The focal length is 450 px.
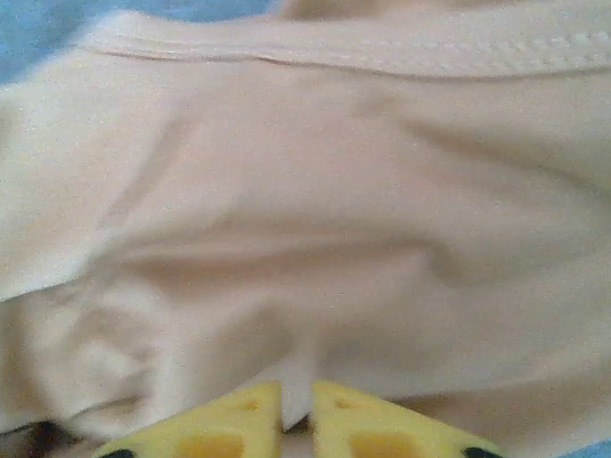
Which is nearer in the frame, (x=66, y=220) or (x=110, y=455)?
(x=110, y=455)

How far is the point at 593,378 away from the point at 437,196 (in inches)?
2.65

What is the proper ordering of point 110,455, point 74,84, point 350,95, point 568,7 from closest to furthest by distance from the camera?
point 110,455 < point 568,7 < point 350,95 < point 74,84

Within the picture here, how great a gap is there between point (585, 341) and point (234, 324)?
0.106 meters

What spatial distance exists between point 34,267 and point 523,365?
18.0cm

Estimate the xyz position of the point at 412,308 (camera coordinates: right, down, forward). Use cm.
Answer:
(3.1, 2.3, 13.2)

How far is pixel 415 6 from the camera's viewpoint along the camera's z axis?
0.129 m

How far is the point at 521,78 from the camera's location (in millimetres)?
127

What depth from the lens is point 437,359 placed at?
13.3 centimetres

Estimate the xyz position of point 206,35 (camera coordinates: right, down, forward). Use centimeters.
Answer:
(-3.4, -6.6, 15.2)

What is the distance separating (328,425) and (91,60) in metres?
0.155

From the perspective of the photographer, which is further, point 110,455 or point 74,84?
point 74,84

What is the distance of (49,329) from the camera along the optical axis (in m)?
0.187

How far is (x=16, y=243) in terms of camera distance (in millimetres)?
175

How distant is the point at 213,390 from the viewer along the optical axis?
151mm

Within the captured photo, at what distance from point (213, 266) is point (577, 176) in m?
0.113

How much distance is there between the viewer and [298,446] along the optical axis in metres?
0.142

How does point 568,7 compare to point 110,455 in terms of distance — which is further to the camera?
point 568,7

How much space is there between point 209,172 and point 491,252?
9.1 centimetres

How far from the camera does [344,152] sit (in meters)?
0.138

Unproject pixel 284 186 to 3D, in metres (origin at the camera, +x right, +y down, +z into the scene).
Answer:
(-0.007, -0.013, 0.140)

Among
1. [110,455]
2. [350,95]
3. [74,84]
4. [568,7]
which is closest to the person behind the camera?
[110,455]

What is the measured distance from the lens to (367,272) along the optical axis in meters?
0.135
